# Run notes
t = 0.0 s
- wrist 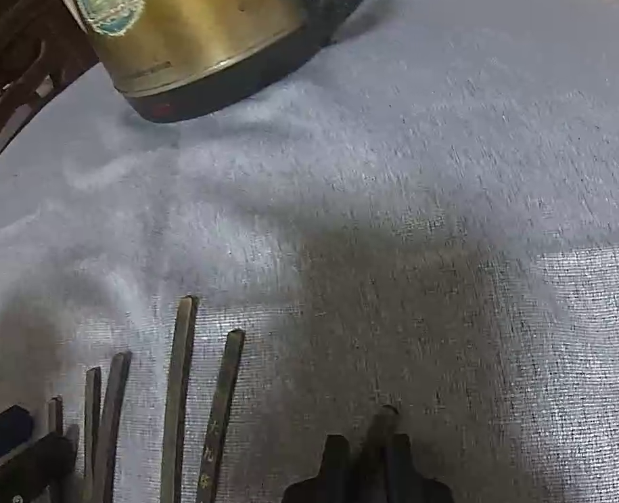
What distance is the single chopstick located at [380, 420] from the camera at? That's 113 mm.
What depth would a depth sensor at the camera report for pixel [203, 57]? It's about 206 mm away.
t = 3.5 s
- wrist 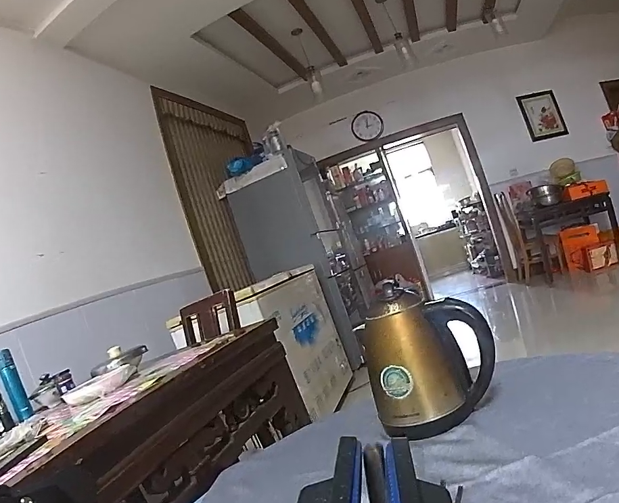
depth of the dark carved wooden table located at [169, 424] That's 670 mm.
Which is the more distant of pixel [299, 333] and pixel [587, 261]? My answer is pixel [587, 261].
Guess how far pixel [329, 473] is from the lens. Close to 562 mm.
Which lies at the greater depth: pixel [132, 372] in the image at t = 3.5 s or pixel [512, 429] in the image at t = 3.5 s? The more distant is pixel [132, 372] in the image at t = 3.5 s.
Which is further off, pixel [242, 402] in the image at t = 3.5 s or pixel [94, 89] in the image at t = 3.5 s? Pixel [94, 89] in the image at t = 3.5 s is the more distant one.
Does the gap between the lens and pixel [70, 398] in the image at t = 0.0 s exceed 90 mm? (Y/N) Y
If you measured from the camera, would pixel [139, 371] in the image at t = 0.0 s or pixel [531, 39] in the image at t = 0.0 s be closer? Closer: pixel [139, 371] in the image at t = 0.0 s
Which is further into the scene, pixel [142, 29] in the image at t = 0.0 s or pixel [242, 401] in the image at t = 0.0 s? Looks like pixel [142, 29] in the image at t = 0.0 s.
